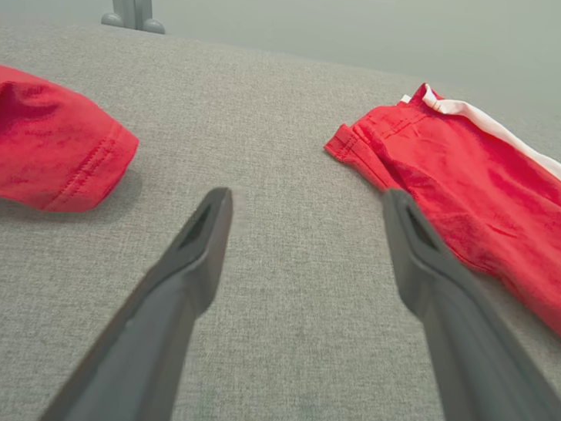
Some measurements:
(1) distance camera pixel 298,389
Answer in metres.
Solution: It's 0.179 metres away.
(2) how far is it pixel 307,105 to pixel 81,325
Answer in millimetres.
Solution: Best guess: 233 millimetres.
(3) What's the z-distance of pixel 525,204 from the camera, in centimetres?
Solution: The camera is 25.1 centimetres from pixel 525,204.
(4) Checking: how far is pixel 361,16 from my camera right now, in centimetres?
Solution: The camera is 63.5 centimetres from pixel 361,16.
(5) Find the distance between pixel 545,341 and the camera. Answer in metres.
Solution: Close to 0.213 metres.
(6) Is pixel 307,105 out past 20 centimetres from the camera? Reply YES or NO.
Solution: YES
